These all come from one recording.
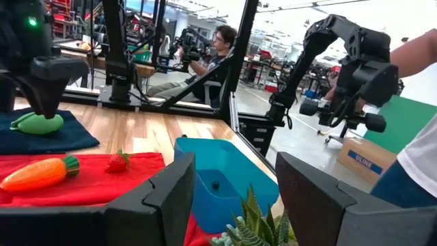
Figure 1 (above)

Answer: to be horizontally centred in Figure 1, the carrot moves right.
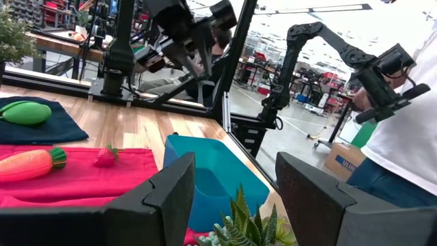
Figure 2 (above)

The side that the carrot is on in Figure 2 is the left.
